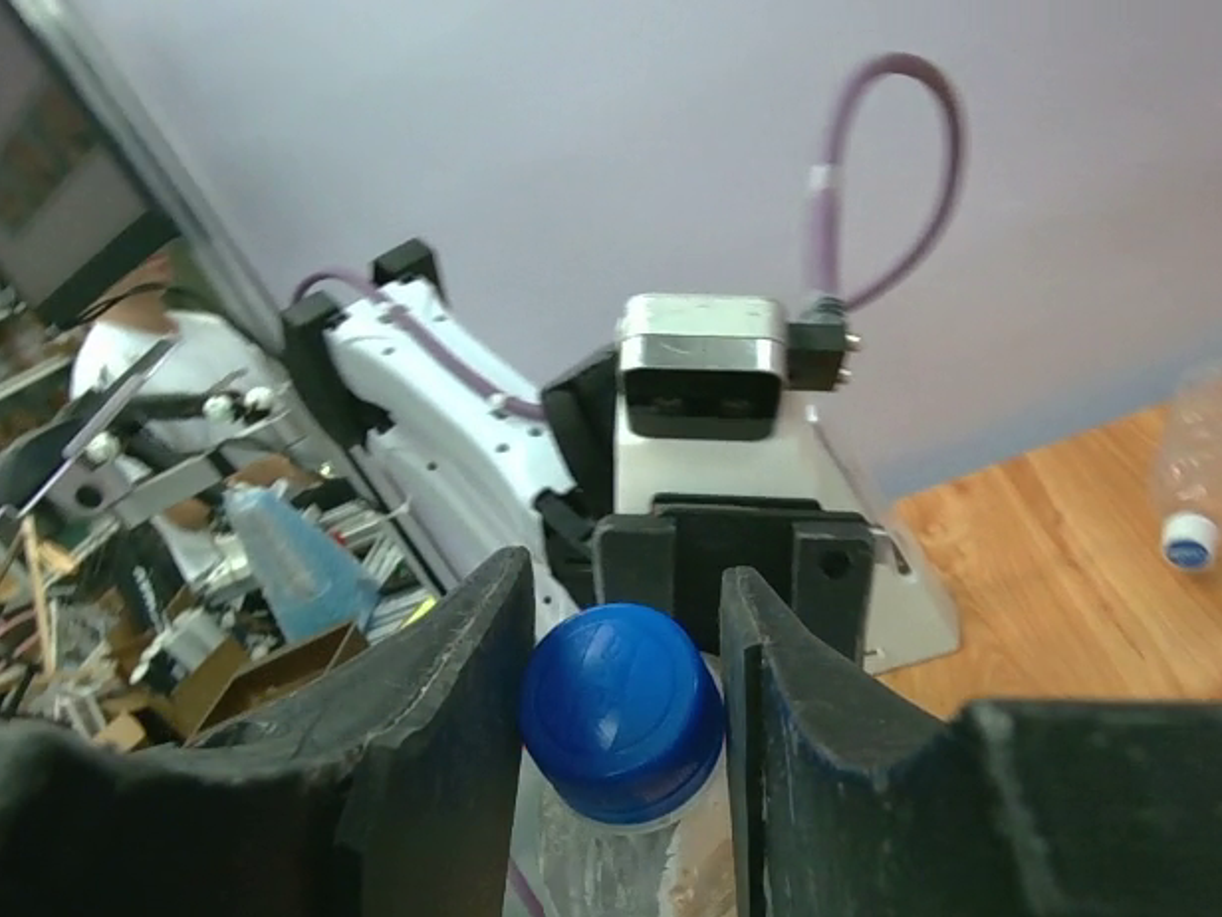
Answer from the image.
In the real world, how wide is the cap seen at <619, 703>? Roughly is fine.
=> Width-wise, the cap seen at <619, 703> comes in at 3 cm.
How far away from the viewer does the bottle seen at <1217, 415> sit? Roughly is fine.
=> The bottle seen at <1217, 415> has a depth from the camera of 62 cm.
The cap seen at <619, 703> is how far from the camera? Roughly is fine.
=> The cap seen at <619, 703> has a depth from the camera of 12 cm.
